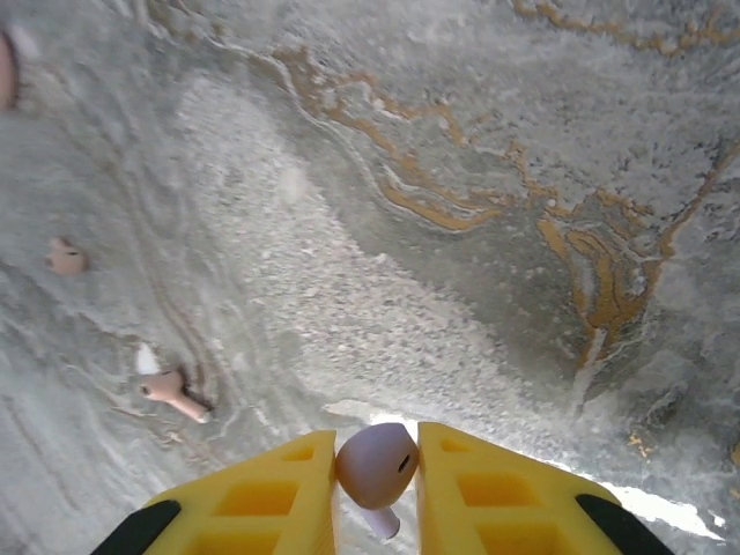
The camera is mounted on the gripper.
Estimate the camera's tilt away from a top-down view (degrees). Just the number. 36
